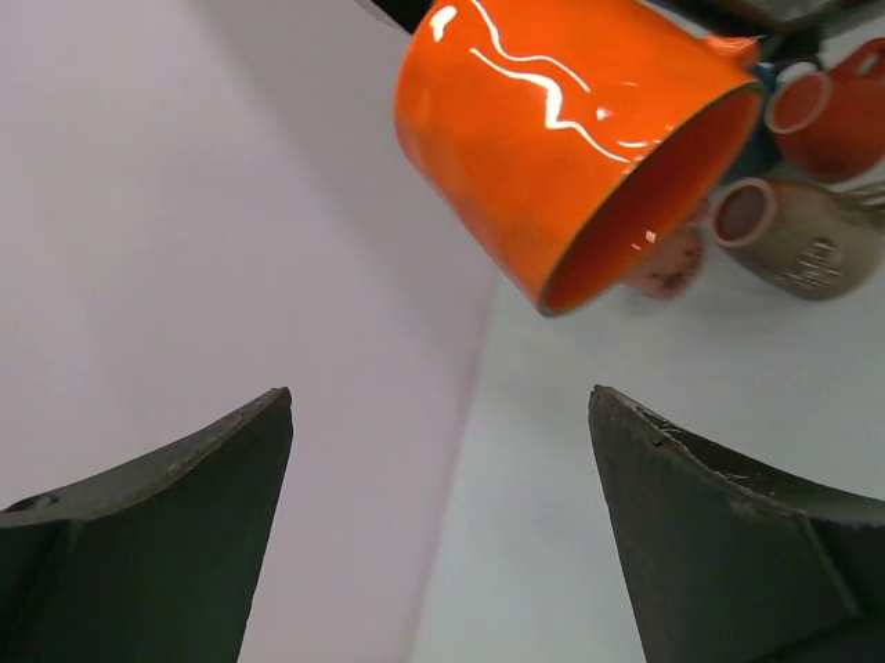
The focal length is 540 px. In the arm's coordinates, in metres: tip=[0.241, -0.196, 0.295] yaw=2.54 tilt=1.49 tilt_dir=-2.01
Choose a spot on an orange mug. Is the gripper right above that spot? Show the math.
Orange mug: pixel (573, 125)
Spot straight below the gripper: right of the image
Offset right in the image ≈ 0.055 m (measured in the arm's xy plane; from this camera angle, the point appears left of the landing spot)
Offset up in the image ≈ 0.057 m
Image right, in the arm's axes = (cos(yaw), sin(yaw)) = (cos(2.54), sin(2.54)) = (-0.824, 0.566)
Image up, in the arm's axes = (-sin(yaw), cos(yaw)) = (-0.566, -0.824)
Move = offset right × image right + offset up × image up = 0.055 × (-0.824, 0.566) + 0.057 × (-0.566, -0.824) = (-0.078, -0.016) m
New position = tip + move = (0.241, -0.196) + (-0.078, -0.016) = (0.163, -0.212) m
Length of the move = √((-0.078)² + (-0.016)²) = 0.080 m
Lined up (within 0.02 m)? 0.080 ≥ 0.02, so no
